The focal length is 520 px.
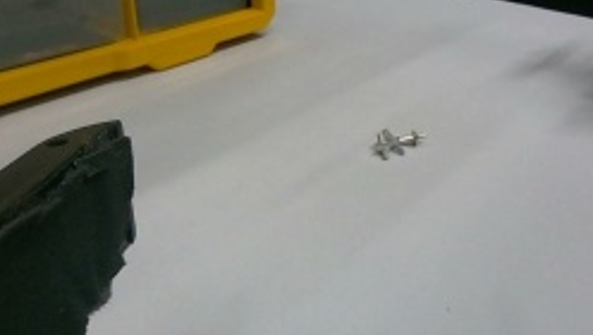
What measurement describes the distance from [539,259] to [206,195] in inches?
6.26

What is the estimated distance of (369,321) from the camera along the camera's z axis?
0.199 meters

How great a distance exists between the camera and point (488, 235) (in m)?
0.242

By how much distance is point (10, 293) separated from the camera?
0.066m

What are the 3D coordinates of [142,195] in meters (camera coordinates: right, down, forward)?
(-0.075, 0.013, 0.262)

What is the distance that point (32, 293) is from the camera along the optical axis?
0.228 feet

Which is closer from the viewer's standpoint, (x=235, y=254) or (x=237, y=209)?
(x=235, y=254)

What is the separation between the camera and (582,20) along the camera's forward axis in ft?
1.789

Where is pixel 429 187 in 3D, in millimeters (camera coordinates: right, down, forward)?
(71, 11, 273)

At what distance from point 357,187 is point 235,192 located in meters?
0.063

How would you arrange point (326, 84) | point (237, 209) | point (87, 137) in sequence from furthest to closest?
point (326, 84) > point (237, 209) > point (87, 137)

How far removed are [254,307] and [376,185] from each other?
0.100 metres

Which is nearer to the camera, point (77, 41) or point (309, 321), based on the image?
point (309, 321)

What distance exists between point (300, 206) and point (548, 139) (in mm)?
174

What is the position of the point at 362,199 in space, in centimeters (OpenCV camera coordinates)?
(3.4, 1.6, 26.4)

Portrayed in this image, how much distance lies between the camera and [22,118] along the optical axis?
32.2 centimetres

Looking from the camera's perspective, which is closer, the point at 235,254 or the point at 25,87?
the point at 235,254

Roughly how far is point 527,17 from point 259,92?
1.154 feet

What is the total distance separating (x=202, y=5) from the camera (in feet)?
1.352

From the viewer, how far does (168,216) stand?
248 mm

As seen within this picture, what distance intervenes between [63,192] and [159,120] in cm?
25.9

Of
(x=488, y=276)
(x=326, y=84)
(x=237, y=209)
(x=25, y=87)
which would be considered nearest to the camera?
(x=488, y=276)

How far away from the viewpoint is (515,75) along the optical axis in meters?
0.409
